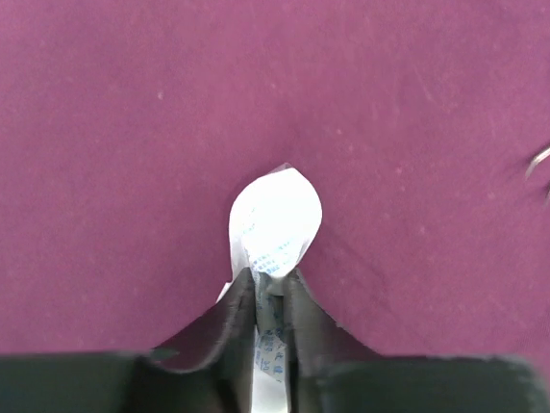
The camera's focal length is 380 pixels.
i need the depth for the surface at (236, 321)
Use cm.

9.2

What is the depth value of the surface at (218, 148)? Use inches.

5.6

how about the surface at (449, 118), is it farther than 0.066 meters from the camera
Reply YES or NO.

YES.

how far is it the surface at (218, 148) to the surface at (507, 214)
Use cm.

11.8

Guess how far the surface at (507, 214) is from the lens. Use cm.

14.7

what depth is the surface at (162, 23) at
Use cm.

13.9

